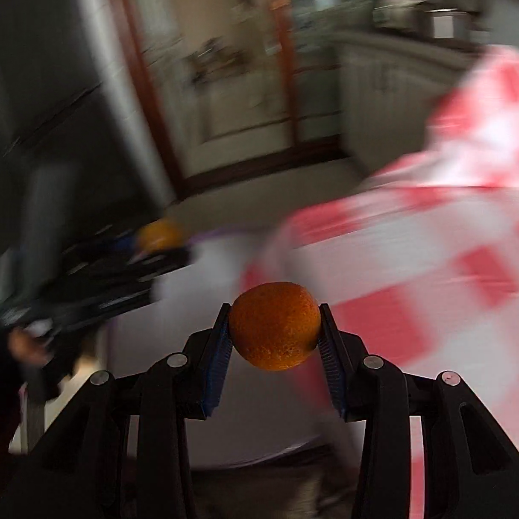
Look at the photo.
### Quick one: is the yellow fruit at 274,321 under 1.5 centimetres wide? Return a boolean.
False

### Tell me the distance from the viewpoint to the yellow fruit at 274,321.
Around 9.8 centimetres.

